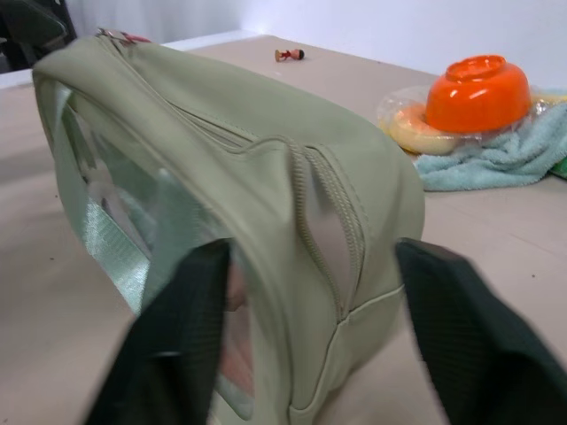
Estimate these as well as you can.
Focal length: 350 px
I'm trying to tell which is farther from the camera, point (549, 257) or point (484, 122). Answer in JSON.
=> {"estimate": "point (484, 122)"}
What's the camera's distance to point (474, 127) (m)? Answer in JSON.
=> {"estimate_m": 0.372}
For this image, determine the depth of point (43, 69). Answer in m. Answer in JSON.
=> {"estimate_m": 0.179}
what is distance of point (337, 306) to the camera
Answer in m. Answer in JSON.
=> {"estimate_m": 0.129}
closer to camera: point (232, 247) or point (54, 73)? Answer in JSON.
=> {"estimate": "point (232, 247)"}
How far apart, point to point, are point (474, 127) and point (43, 69) (m)? Answer in JSON.
=> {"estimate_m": 0.381}
